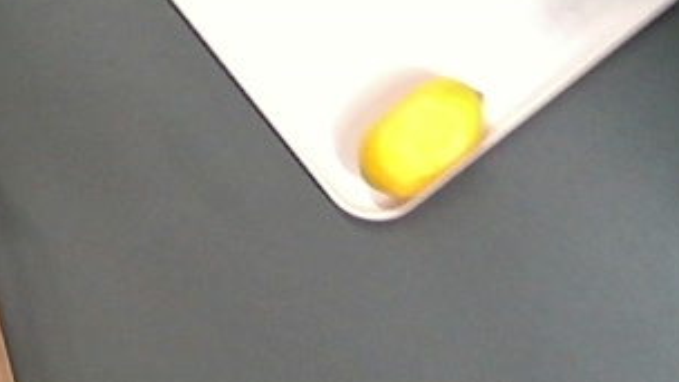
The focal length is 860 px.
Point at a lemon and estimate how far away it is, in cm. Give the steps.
Pixel: (432, 128)
Endpoints: (369, 181), (475, 91)
Apparent size = √((475 - 369)² + (181 - 91)²) = 139 px
Real size ≈ 8.0 cm
Distance from the camera = focal length · real size / apparent size = 860 · 8.0 / 139 = 49.5 cm
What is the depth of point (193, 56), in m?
0.553
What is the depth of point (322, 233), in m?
0.544
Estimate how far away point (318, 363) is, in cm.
54.6
